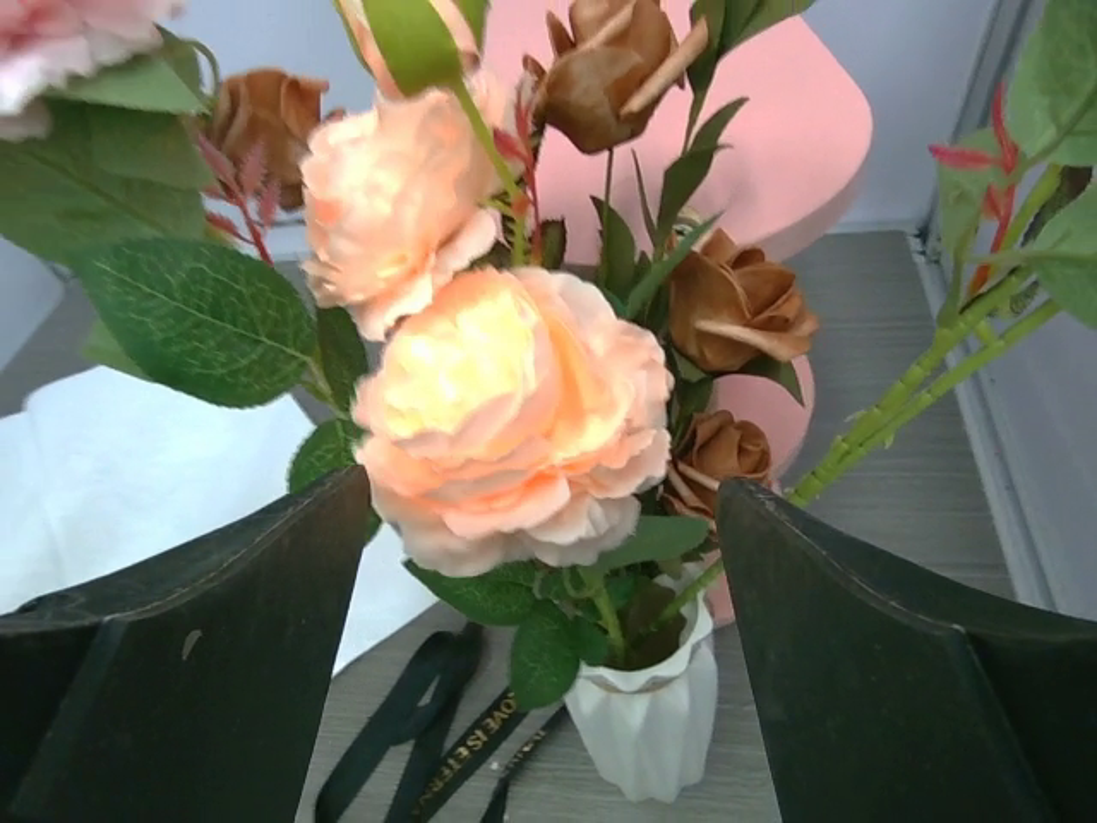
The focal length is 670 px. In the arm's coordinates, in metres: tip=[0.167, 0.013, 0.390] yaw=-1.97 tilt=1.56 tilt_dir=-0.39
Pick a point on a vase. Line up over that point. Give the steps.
Vase: at (645, 720)
Where the gripper would land: (538, 491)
Gap right in the image ≈ 0.009 m
Gap up in the image ≈ -0.001 m
Image right, in the arm's axes = (cos(yaw), sin(yaw)) = (cos(-1.97), sin(-1.97)) = (-0.389, -0.921)
Image up, in the arm's axes = (-sin(yaw), cos(yaw)) = (0.921, -0.389)
Move = gap right × image right + gap up × image up = 0.009 × (-0.389, -0.921) + (-0.001) × (0.921, -0.389) = (-0.004, -0.008) m
New position = tip + move = (0.167, 0.013) + (-0.004, -0.008) = (0.163, 0.005) m
Length of the move = √((-0.004)² + (-0.008)²) = 0.009 m
Already lined up (within 0.02 m)? 0.009 < 0.02, so yes
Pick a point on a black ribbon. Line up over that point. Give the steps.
Black ribbon: at (443, 664)
Where the gripper would land: (538, 491)
Gap right in the image ≈ -0.151 m
Gap up in the image ≈ 0.093 m (measured parallel to the ground, though from here the point appears below the landing spot)
Image right, in the arm's axes = (cos(yaw), sin(yaw)) = (cos(-1.97), sin(-1.97)) = (-0.389, -0.921)
Image up, in the arm's axes = (-sin(yaw), cos(yaw)) = (0.921, -0.389)
Move = gap right × image right + gap up × image up = -0.151 × (-0.389, -0.921) + 0.093 × (0.921, -0.389) = (0.144, 0.103) m
New position = tip + move = (0.167, 0.013) + (0.144, 0.103) = (0.311, 0.116) m
Length of the move = √(0.144² + 0.103²) = 0.177 m
Already lined up (within 0.02 m)? 0.177 ≥ 0.02, so no
